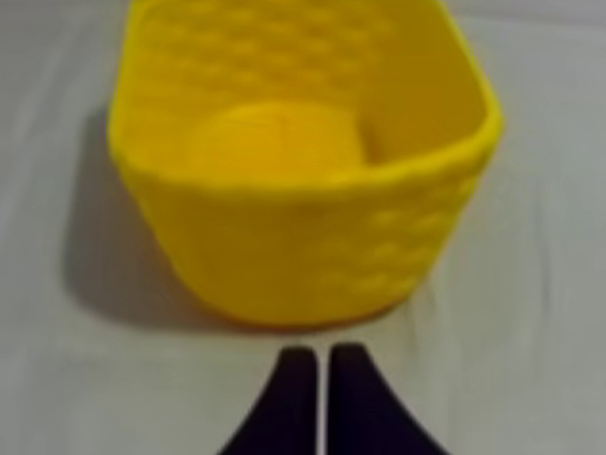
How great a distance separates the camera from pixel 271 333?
40.4 cm

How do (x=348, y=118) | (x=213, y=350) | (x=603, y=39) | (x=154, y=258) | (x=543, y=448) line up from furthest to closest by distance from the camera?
(x=603, y=39), (x=348, y=118), (x=154, y=258), (x=213, y=350), (x=543, y=448)

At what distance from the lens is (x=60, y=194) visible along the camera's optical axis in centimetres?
49.1

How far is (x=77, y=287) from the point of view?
0.427m

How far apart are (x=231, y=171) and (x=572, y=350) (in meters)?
0.246

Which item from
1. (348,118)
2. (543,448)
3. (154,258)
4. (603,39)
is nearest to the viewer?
(543,448)

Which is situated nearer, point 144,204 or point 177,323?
point 144,204

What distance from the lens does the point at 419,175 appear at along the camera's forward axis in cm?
32.9

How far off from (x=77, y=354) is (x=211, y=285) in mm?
87

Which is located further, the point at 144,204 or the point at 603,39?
the point at 603,39

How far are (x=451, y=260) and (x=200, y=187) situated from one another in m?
0.192

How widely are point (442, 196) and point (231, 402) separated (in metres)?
0.147

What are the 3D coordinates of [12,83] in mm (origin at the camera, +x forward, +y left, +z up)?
(593, 249, 124)

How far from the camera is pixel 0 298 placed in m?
0.419

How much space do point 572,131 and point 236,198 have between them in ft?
1.136

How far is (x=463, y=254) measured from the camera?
0.454m

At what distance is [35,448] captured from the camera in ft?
1.130

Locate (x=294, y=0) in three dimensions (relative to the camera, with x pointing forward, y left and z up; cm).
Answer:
(48.8, 0.6, 15.4)

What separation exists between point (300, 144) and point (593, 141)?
0.764 feet

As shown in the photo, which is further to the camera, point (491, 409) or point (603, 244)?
point (603, 244)

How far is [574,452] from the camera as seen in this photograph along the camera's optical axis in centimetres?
34.4

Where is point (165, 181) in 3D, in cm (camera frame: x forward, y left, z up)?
(32.4, 6.0, 2.0)

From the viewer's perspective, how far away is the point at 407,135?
478 mm
